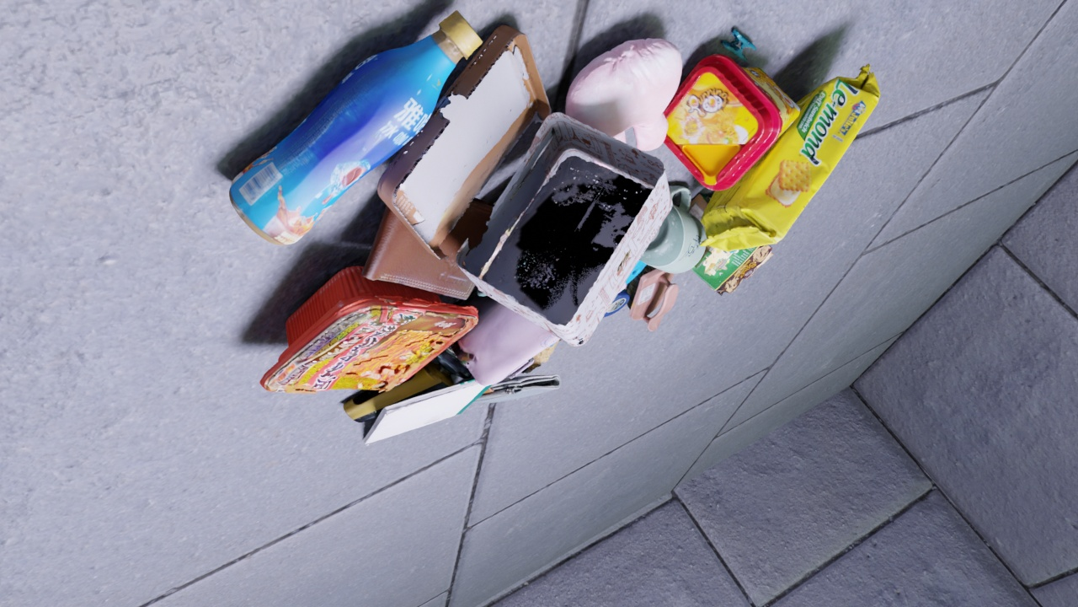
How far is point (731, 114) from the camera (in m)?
0.78
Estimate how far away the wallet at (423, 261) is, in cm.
72.9
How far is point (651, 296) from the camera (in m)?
1.13
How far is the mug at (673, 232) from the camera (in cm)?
100.2
